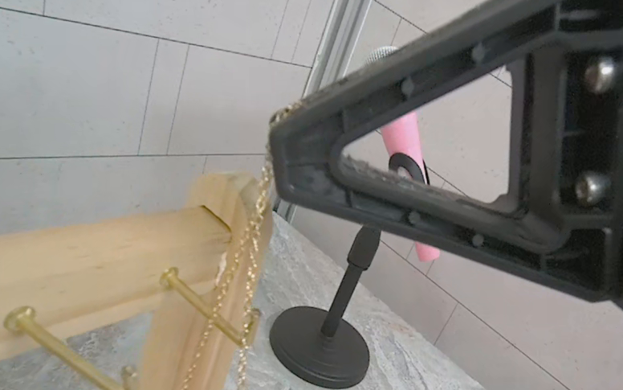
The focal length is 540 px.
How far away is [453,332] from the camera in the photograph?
70.3 centimetres

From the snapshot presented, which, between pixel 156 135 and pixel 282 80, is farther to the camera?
pixel 282 80

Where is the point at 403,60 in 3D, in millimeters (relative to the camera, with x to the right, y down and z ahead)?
(20, -25, 116)

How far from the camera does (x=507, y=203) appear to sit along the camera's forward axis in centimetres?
13.9

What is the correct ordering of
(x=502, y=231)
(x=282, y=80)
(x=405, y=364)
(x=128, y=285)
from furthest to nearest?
1. (x=282, y=80)
2. (x=405, y=364)
3. (x=128, y=285)
4. (x=502, y=231)

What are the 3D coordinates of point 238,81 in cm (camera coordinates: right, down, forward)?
(-7.8, -11.5, 69.1)

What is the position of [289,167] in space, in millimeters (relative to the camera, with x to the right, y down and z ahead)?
(-4, -5, 126)

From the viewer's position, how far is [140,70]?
1.976 ft

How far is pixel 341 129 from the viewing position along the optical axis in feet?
0.406

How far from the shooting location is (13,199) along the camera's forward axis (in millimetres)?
571

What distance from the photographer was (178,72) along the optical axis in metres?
0.632

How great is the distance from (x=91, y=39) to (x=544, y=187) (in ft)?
1.672

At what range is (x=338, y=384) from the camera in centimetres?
52.8

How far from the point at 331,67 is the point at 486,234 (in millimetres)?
653

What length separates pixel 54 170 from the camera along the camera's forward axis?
586mm

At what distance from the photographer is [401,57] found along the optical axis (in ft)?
0.387

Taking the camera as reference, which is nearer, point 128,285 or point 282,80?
point 128,285

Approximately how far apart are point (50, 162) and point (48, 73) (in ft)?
0.264

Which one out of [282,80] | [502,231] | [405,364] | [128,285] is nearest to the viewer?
[502,231]

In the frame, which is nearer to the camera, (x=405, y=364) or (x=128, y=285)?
(x=128, y=285)

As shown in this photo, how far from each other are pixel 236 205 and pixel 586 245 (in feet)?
0.328

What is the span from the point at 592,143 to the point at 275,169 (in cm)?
7.0

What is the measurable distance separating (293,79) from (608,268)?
65.9 centimetres
